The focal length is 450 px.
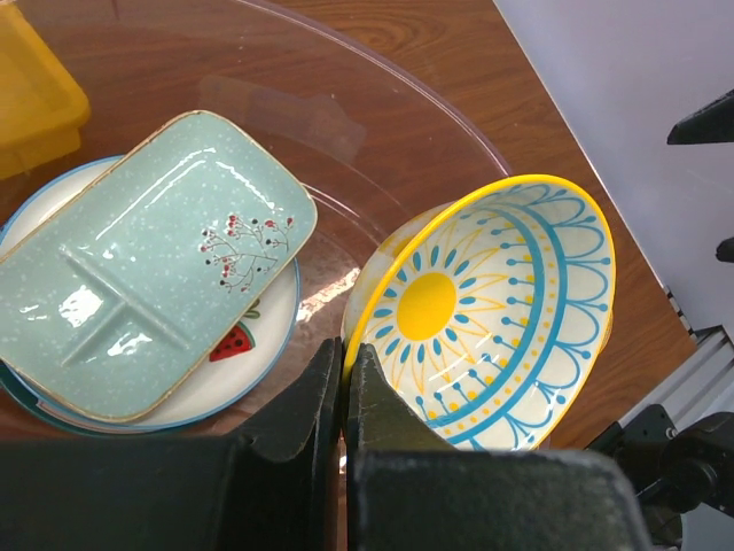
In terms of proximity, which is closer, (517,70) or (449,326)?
(449,326)

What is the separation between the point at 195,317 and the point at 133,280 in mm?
49

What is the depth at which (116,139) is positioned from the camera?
0.389 m

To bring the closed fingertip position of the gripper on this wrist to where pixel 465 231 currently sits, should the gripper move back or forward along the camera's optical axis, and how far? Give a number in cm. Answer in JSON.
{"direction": "forward", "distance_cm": 3.0}

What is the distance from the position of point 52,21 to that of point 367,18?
40.2 centimetres

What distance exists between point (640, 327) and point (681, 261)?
153 mm

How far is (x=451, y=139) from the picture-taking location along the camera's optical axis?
0.357 meters

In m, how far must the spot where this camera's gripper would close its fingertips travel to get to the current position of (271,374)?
0.259

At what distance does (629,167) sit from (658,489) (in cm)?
45.8

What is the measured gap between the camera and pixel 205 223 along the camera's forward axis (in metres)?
0.339

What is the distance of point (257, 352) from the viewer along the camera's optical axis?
34.4cm

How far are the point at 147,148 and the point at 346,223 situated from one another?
200 millimetres

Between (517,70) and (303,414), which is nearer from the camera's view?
(303,414)

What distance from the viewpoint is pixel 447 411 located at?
19.5cm

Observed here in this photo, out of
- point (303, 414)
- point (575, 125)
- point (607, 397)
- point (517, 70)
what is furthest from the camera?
point (575, 125)

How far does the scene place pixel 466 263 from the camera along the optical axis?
7.52 inches

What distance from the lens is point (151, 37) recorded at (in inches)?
12.14

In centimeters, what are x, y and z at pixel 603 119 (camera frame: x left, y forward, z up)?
(-35.2, 67.9, 24.4)

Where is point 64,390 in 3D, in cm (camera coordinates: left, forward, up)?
(19.5, 27.8, -7.0)

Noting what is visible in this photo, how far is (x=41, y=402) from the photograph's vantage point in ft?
0.956

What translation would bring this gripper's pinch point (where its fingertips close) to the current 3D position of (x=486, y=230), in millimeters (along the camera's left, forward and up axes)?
(-54, 32, 44)

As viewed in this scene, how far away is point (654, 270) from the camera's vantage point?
26.96 inches

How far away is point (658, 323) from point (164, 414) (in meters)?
0.610

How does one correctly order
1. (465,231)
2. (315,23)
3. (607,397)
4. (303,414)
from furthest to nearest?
1. (607,397)
2. (315,23)
3. (465,231)
4. (303,414)

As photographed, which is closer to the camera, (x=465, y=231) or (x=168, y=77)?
(x=465, y=231)

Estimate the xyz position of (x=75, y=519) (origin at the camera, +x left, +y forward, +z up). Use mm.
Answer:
(20, 30, -16)

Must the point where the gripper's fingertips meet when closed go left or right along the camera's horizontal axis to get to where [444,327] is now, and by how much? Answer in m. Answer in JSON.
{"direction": "right", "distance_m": 0.039}
